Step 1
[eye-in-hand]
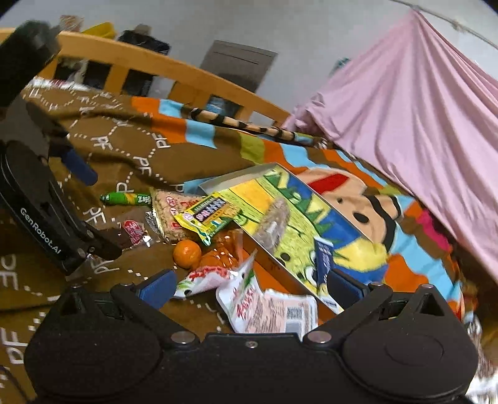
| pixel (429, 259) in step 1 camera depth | 44 centimetres. |
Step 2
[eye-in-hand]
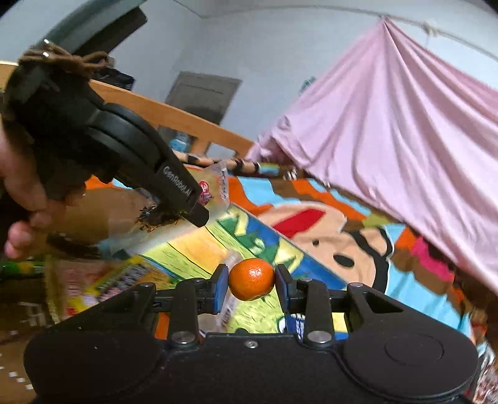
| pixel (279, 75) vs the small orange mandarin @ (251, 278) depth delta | 103 centimetres. |
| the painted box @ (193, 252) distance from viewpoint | 35 centimetres. |
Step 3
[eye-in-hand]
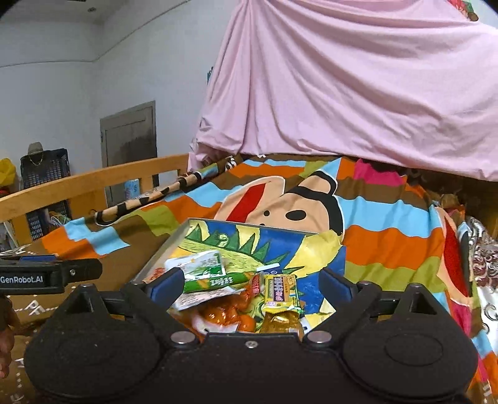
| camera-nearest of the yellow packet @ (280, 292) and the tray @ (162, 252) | The yellow packet. |
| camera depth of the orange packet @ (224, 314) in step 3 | 30 centimetres. |
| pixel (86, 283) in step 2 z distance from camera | 18 centimetres. |
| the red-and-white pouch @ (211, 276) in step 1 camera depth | 21 centimetres. |
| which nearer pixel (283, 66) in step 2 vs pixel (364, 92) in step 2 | Pixel (364, 92) in step 2. |
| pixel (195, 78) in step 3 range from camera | 114 centimetres. |
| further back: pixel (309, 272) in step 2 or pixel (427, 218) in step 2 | Pixel (427, 218) in step 2. |
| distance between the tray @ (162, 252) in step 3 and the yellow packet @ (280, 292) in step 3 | 25 centimetres. |
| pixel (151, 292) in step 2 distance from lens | 9 centimetres. |
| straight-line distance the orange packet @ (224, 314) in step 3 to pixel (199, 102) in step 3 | 119 centimetres. |
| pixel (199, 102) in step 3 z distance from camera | 118 centimetres. |
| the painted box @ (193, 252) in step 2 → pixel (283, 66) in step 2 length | 126 centimetres. |
